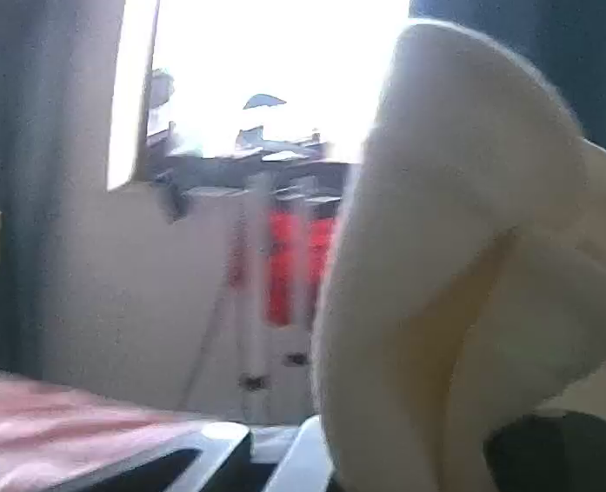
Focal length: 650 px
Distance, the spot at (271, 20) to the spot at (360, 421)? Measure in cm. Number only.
216.2
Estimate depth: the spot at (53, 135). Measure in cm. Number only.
227.8
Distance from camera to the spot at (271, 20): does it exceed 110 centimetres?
yes
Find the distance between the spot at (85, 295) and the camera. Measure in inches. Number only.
86.9
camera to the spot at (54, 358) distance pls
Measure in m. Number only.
2.223
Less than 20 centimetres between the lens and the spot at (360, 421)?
yes
